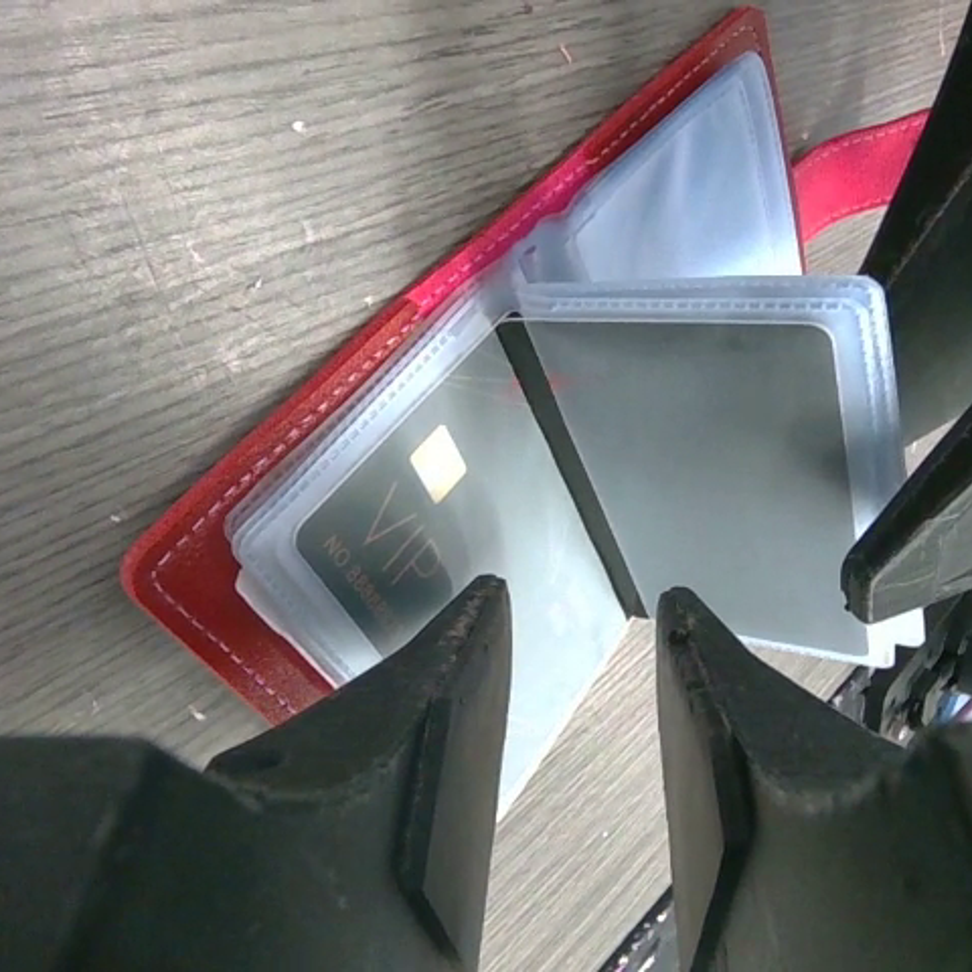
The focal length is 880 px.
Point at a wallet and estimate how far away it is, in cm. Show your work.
Position in the image: (596, 426)
Edges: (447, 260), (777, 647)
Size in the image = √((777 − 447)² + (647 − 260)²) = 509 px
Physical size ≈ 9.3 cm
Depth = focal length × physical size / size in the image = 880 × 9.3 / 509 = 16.1 cm
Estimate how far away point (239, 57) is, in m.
0.106
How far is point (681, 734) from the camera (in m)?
0.099
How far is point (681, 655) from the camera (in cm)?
10.7
